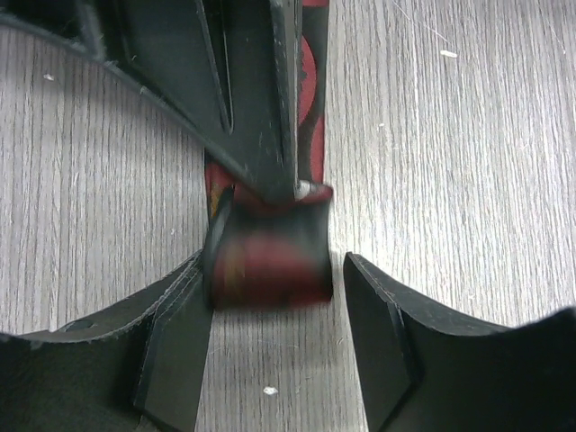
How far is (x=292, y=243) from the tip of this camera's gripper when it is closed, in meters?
0.010

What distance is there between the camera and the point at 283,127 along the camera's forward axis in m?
0.118

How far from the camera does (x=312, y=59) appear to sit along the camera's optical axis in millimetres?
171

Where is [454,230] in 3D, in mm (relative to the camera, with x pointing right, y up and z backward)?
(80, -6, -171)

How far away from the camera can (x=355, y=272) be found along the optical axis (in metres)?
0.127

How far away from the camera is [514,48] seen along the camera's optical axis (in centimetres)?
18.6

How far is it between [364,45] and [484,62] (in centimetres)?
6.5

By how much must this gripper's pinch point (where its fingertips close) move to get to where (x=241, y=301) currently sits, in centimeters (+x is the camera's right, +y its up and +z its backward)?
(-1.6, -1.6, 0.6)

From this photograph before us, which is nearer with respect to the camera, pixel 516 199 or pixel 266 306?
pixel 266 306

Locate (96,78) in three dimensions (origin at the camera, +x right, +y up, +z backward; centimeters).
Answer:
(-9.0, 6.5, -16.4)

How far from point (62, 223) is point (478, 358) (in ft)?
0.543

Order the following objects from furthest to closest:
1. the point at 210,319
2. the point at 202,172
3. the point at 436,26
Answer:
the point at 436,26, the point at 202,172, the point at 210,319

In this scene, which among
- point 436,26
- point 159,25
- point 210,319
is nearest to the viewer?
point 159,25

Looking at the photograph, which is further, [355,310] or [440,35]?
[440,35]

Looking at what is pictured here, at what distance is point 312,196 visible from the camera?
0.512 feet

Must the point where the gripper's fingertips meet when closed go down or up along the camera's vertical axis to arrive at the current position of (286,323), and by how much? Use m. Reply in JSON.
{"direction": "down", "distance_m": 0.029}

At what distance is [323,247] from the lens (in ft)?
0.505

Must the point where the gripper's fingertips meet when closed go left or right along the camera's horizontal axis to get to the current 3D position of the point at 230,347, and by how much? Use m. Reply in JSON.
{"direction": "left", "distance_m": 0.022}

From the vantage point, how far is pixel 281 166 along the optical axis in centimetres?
12.8

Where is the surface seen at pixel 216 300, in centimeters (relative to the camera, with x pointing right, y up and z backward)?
(-2.9, -3.3, -14.1)

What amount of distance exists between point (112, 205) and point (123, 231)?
0.013 metres

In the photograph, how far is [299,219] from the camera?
0.484 ft

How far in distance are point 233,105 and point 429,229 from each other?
0.109 m

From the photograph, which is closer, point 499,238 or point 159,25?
point 159,25

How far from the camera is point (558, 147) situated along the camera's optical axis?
18.1 cm

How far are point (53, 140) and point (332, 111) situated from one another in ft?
0.426

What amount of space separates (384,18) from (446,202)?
0.100 meters
